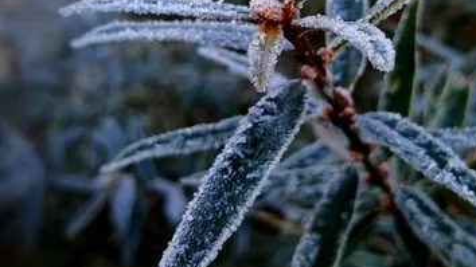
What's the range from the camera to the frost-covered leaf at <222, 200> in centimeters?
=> 22.8
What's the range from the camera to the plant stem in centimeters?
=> 26.9
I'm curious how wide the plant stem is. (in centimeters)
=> 0.3
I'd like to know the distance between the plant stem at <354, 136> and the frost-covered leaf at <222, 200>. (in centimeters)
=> 5.0
